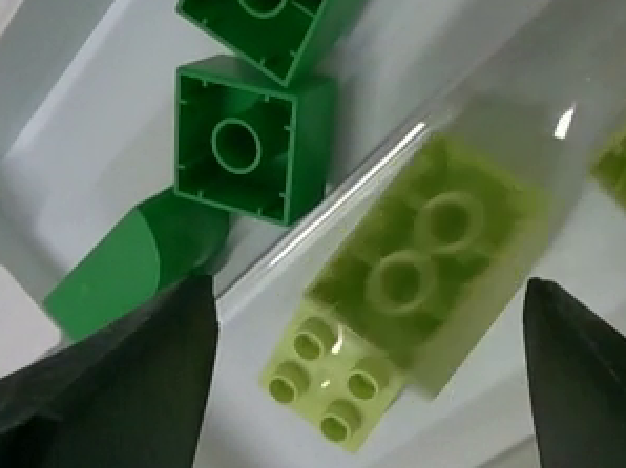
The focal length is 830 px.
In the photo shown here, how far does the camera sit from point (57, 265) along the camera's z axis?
0.860ft

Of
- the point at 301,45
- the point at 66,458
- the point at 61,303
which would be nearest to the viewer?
the point at 66,458

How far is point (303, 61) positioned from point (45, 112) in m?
0.10

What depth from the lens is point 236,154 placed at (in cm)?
19.3

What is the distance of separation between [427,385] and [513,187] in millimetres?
54

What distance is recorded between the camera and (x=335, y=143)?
20.1 centimetres

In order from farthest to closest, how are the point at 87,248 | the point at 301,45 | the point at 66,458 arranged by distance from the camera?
the point at 87,248 > the point at 301,45 > the point at 66,458

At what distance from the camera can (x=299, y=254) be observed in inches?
8.70

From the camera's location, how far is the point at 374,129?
0.642 ft

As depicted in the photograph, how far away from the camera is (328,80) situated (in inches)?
7.48

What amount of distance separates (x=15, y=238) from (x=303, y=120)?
0.407 feet

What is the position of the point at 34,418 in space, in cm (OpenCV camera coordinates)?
(-2.8, 1.9, 8.8)

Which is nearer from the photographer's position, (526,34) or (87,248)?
(526,34)

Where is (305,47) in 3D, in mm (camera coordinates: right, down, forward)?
(-1, -39, 171)

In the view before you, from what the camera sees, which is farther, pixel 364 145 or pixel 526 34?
pixel 364 145

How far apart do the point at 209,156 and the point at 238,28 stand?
34 mm

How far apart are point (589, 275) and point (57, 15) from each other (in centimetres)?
14.3

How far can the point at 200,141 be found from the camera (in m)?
0.20

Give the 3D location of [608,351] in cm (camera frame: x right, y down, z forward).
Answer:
(3.8, 1.5, 10.3)

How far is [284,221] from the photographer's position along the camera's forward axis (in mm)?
189

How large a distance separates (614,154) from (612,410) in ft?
0.27

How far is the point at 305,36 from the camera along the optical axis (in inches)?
6.88

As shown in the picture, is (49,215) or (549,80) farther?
(49,215)
